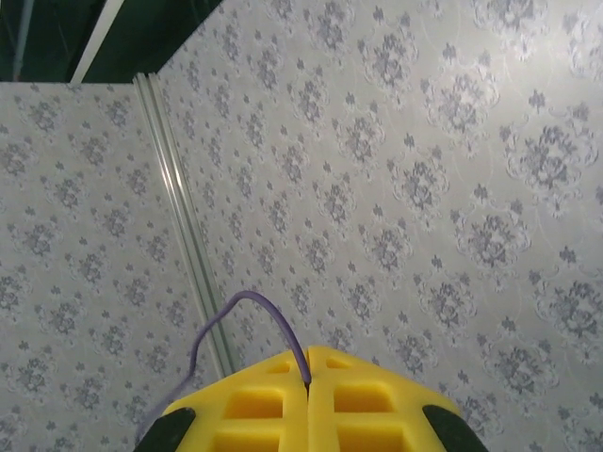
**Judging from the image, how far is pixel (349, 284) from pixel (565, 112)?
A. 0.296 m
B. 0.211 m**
A. 0.296 m

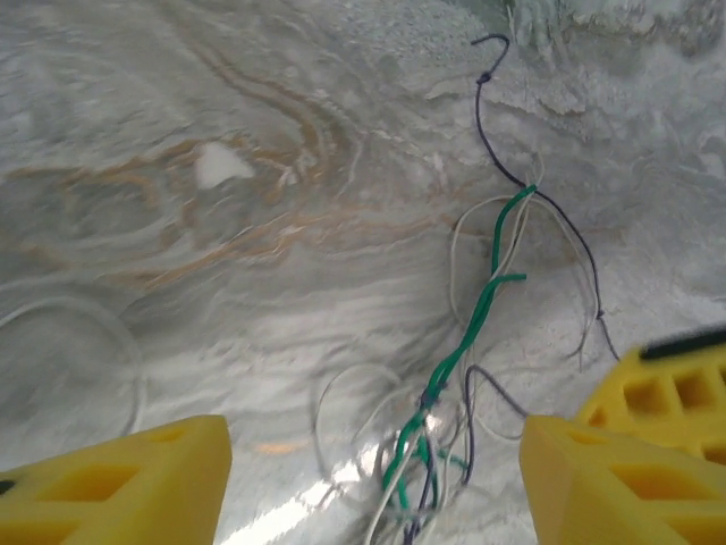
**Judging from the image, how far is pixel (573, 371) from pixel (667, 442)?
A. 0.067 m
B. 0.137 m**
B. 0.137 m

